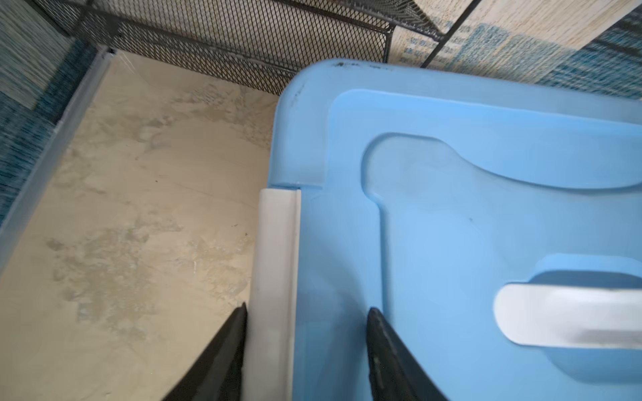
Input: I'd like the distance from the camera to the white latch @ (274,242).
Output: 8.9 centimetres
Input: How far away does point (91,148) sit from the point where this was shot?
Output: 27.3 centimetres
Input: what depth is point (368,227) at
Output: 10.5 centimetres
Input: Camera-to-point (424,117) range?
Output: 12.9 centimetres
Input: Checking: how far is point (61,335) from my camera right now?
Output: 22.3 centimetres
